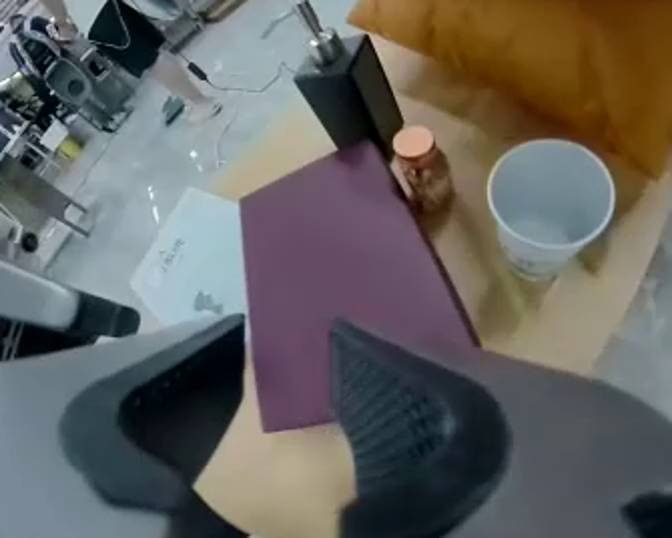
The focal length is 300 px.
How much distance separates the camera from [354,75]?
0.218m

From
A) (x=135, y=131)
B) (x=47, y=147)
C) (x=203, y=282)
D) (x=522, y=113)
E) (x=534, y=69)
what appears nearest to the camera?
(x=534, y=69)

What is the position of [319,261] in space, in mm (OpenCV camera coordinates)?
(-13, -5, 250)

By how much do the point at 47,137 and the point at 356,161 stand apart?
14.167 feet

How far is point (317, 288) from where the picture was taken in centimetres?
24.3

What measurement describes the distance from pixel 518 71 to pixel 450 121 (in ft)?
0.343

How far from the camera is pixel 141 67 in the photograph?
1.087 metres

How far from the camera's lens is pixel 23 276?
12.3 cm

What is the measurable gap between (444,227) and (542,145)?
0.377 ft

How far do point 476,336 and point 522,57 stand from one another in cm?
21.8

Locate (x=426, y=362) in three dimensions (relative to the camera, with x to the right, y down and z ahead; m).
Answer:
(0.025, 0.026, 0.086)

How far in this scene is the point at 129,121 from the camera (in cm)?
223.1

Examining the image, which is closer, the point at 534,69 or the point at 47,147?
the point at 534,69

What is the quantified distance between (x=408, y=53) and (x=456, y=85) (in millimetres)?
117

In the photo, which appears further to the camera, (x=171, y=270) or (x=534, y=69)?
(x=171, y=270)

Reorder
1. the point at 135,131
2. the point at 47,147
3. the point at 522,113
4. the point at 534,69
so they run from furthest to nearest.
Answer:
the point at 47,147
the point at 135,131
the point at 522,113
the point at 534,69

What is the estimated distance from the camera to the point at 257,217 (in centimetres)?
29.3

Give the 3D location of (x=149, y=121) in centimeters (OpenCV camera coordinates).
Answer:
(-152.9, -114.6, 197.1)

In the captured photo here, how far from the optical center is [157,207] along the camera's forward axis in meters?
1.359

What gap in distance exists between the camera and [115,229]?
1482 millimetres

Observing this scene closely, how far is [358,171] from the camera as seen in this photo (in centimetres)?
26.6

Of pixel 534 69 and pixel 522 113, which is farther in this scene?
pixel 522 113

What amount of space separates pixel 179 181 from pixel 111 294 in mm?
656
